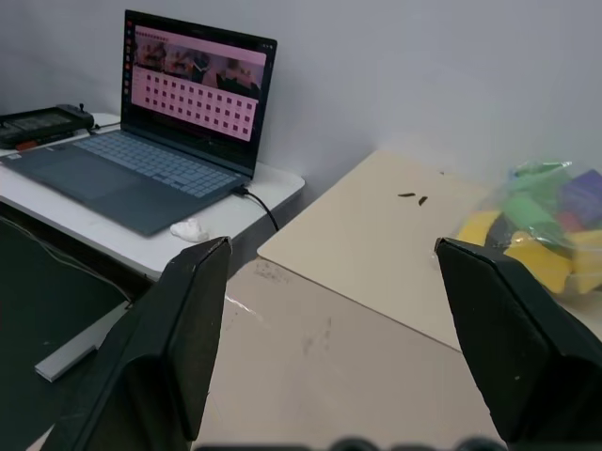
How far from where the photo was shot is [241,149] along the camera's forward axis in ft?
2.136

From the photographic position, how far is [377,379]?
0.843ft

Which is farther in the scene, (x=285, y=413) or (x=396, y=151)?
(x=396, y=151)

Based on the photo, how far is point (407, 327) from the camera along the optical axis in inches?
12.06

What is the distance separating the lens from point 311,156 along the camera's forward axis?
692 millimetres

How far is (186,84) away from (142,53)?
110 mm

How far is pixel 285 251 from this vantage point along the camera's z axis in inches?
14.37

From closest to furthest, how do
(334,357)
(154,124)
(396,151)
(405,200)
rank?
(334,357) < (405,200) < (396,151) < (154,124)

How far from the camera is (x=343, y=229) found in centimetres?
41.8

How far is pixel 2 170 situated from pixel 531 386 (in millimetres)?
732

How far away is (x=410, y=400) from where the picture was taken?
0.247 meters

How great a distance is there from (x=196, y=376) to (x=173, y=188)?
0.548 meters

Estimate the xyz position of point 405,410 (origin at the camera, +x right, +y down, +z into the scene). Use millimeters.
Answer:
(67, 119, 240)

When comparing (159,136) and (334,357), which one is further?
(159,136)

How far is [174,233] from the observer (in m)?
0.494

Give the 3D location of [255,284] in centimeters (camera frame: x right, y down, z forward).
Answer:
(-4.0, 4.9, 31.7)

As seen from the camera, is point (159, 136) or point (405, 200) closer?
point (405, 200)

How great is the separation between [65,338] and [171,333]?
1178mm

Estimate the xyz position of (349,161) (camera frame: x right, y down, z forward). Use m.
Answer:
(0.084, -0.117, 0.664)

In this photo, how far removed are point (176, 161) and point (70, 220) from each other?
21.8cm

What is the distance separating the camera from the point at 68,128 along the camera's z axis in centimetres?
71.1

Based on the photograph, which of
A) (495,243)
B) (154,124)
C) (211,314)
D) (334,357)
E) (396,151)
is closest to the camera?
(211,314)

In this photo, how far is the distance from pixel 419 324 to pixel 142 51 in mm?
682
